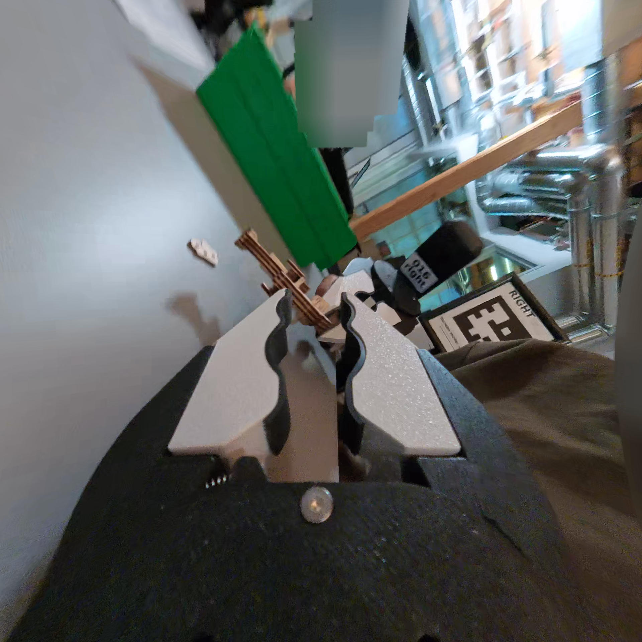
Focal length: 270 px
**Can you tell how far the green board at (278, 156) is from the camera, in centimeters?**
Somewhere near 36.8cm.

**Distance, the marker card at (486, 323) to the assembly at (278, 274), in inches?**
Roughly 32.3in in a straight line.

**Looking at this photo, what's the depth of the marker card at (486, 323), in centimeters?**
Its depth is about 80.4cm.

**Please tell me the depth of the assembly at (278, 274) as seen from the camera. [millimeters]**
I'd say 173mm.

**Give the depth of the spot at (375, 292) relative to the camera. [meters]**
Depth: 0.282m.

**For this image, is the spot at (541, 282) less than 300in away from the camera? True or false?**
true

